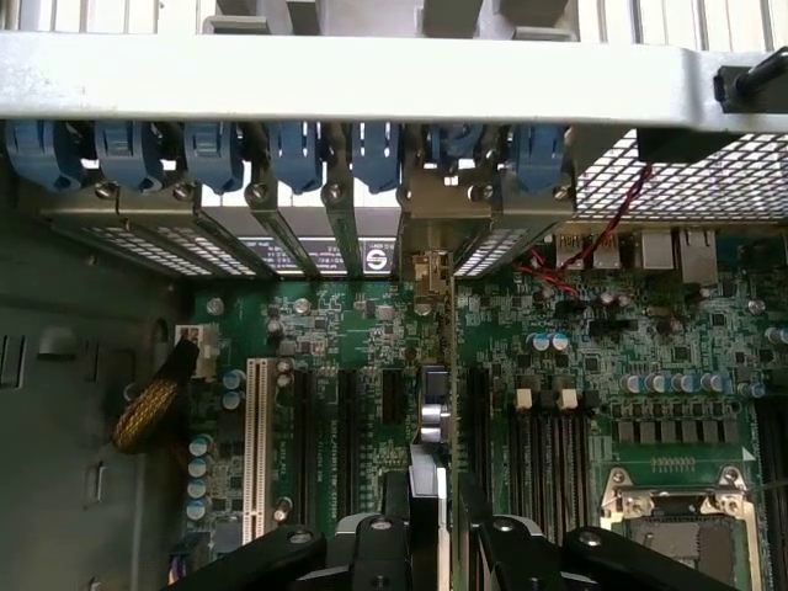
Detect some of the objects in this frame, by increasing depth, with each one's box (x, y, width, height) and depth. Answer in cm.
1. blue plastic latch: [5, 119, 79, 73], 11.0 cm
2. blue plastic latch: [95, 121, 69, 71], 11.0 cm
3. blue plastic latch: [185, 122, 59, 73], 11.1 cm
4. blue plastic latch: [268, 122, 55, 73], 11.4 cm
5. blue plastic latch: [352, 122, 48, 73], 11.6 cm
6. blue plastic latch: [511, 126, 54, 67], 11.6 cm
7. blue plastic latch: [430, 124, 54, 42], 11.9 cm
8. black cable bundle: [112, 339, 87, 115], 15.5 cm
9. white PCI slot: [243, 358, 30, 186], 20.9 cm
10. black memory slot: [293, 371, 25, 156], 21.8 cm
11. blue silver capacitor: [222, 369, 24, 21], 21.8 cm
12. black memory slot: [509, 406, 19, 110], 22.1 cm
13. black memory slot: [336, 371, 24, 149], 22.2 cm
14. black memory slot: [467, 367, 24, 132], 22.3 cm
15. green motherboard: [187, 246, 601, 344], 22.7 cm
16. red wire: [515, 164, 139, 133], 22.8 cm

